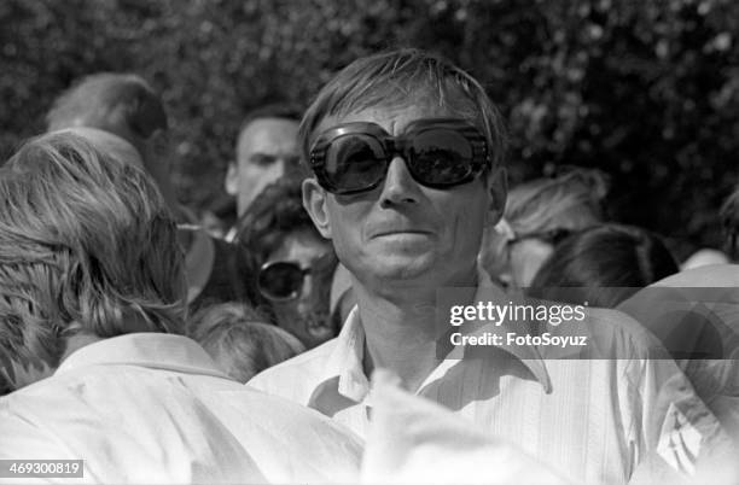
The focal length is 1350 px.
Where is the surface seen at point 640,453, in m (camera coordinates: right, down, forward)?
(0.45, 0.35, 2.24)

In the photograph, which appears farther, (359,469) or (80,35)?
(80,35)

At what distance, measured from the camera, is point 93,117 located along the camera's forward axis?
4.55 m

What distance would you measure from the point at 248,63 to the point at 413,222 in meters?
8.43

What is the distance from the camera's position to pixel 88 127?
4.50 metres

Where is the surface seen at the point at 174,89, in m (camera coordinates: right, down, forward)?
(-1.74, -1.36, 12.04)

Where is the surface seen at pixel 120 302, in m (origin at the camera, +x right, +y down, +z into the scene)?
(-0.38, 0.09, 2.07)

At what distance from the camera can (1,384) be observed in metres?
2.51

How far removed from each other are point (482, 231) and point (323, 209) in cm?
34

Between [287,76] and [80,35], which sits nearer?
[287,76]

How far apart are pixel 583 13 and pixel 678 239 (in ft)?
5.87

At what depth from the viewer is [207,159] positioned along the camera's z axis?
1238 cm

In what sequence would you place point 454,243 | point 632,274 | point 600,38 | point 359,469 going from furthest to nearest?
point 600,38
point 632,274
point 454,243
point 359,469

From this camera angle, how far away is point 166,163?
187 inches

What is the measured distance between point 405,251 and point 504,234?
2.11 meters

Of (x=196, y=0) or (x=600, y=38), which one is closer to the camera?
(x=600, y=38)

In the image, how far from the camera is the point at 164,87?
504 inches

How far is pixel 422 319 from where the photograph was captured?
8.07 ft

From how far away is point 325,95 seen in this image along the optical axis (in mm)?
2596

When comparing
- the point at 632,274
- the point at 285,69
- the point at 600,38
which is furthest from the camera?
the point at 285,69

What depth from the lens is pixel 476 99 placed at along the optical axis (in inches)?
102

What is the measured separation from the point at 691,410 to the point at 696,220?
6720 millimetres

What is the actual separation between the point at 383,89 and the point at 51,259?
748mm
